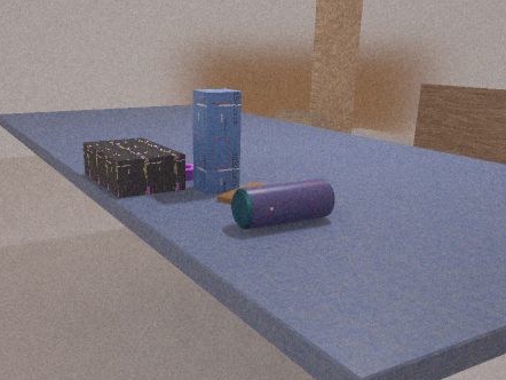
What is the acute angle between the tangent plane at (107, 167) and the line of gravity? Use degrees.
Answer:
0
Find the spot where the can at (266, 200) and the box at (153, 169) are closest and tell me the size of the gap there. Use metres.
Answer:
0.19
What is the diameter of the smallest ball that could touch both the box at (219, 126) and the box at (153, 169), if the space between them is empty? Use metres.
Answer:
0.02
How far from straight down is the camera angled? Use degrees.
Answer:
76
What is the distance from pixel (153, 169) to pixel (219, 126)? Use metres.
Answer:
0.12
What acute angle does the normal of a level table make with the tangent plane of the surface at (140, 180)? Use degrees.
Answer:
0
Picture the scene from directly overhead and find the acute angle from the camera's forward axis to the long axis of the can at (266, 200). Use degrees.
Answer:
59
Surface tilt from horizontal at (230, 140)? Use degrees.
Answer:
90
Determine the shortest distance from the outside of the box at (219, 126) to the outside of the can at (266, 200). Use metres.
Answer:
0.15
